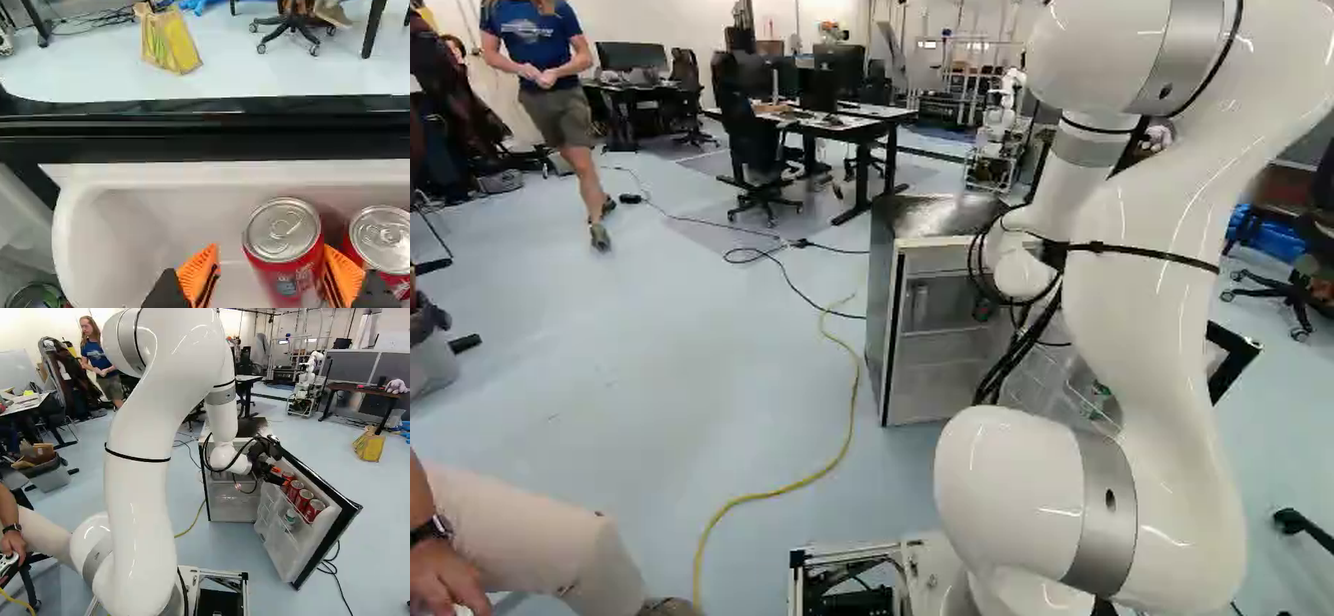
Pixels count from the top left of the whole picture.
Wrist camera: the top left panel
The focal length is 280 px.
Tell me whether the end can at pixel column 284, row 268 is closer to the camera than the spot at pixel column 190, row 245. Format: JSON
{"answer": true}
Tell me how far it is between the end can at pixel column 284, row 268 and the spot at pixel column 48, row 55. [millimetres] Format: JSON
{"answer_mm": 2822}
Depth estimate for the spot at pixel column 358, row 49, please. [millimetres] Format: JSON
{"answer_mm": 2013}
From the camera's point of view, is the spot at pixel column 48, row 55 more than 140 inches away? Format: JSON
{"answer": false}
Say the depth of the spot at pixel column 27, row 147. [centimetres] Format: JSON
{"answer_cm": 20.2}
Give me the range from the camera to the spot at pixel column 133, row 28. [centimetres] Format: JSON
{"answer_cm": 282.2}
